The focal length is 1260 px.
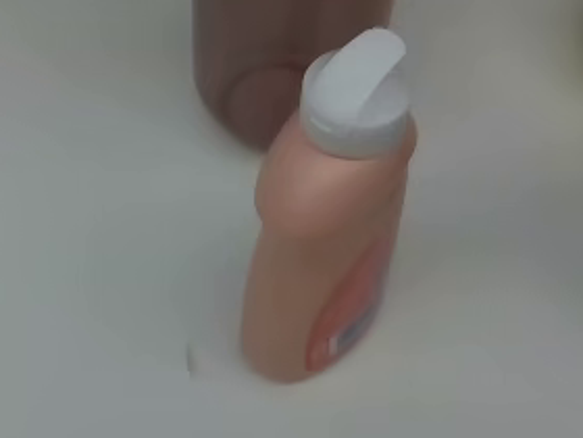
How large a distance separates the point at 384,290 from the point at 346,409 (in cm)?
3.5

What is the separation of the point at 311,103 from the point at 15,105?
14.3 centimetres

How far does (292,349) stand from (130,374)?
0.154 feet

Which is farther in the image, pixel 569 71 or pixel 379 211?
pixel 569 71

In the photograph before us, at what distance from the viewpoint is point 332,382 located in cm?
35.8

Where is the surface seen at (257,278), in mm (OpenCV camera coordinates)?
(-9, 16, 333)

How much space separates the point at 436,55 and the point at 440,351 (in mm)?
118

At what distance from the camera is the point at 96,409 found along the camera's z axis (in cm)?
34.4

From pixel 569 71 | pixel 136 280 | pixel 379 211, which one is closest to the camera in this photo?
pixel 379 211

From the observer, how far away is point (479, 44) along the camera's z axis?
44.5 centimetres

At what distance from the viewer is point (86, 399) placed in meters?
0.345

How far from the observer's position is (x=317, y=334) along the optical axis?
342 millimetres

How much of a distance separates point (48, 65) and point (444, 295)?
151 millimetres

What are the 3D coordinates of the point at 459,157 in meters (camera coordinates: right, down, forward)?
(0.053, -0.020, 0.413)

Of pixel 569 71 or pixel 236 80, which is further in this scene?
pixel 569 71

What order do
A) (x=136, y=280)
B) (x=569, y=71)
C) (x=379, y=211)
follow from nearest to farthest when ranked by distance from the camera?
(x=379, y=211) < (x=136, y=280) < (x=569, y=71)

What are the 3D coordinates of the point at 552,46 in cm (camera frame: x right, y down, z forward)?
(8.9, -5.9, 44.8)

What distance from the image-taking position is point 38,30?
1.404 feet

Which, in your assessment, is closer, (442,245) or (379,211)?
(379,211)

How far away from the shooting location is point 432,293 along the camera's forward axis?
38.0 cm

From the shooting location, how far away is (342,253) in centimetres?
31.9

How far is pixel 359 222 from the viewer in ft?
1.025

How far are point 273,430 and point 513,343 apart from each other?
76mm
